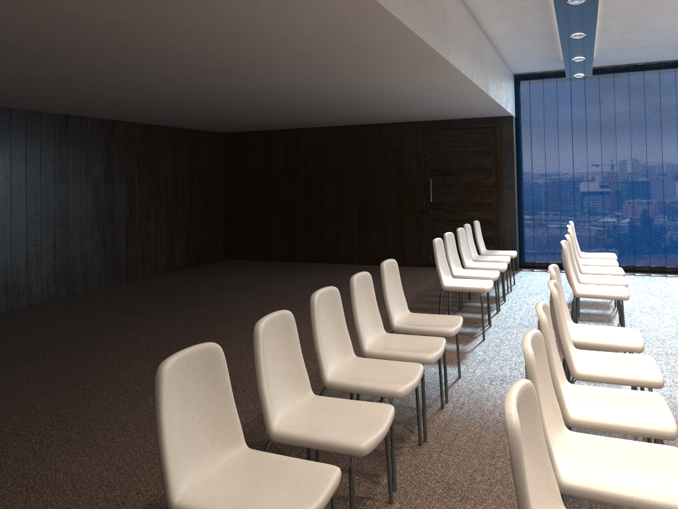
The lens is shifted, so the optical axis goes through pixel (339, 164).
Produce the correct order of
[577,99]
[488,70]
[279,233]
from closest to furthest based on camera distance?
[488,70] → [577,99] → [279,233]

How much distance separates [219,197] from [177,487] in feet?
30.9

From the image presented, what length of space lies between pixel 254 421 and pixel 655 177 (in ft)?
24.2

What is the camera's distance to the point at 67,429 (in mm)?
3572

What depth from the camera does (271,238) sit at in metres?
10.9

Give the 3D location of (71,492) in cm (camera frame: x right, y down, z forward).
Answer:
(-131, 160, 285)

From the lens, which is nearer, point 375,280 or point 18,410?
point 18,410

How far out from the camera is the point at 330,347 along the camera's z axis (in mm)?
3215

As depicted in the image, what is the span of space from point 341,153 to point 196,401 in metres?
8.30

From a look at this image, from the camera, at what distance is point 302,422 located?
2.52 m

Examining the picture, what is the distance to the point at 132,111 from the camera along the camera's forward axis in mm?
7713

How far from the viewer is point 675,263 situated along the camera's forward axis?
28.0 ft

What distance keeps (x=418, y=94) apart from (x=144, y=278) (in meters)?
5.38

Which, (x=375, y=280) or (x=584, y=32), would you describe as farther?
(x=375, y=280)

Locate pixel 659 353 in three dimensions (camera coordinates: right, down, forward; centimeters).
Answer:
(267, 157, 484)

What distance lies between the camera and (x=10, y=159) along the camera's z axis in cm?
708

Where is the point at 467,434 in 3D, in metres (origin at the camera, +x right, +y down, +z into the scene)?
(0.75, 1.58, 3.39)

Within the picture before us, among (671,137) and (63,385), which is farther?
(671,137)

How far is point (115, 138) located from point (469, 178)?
5.57m

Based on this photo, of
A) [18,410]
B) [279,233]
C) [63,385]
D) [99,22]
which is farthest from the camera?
[279,233]

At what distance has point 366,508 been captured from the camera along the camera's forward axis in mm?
2652

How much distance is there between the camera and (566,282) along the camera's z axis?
815cm

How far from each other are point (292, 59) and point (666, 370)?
373 cm
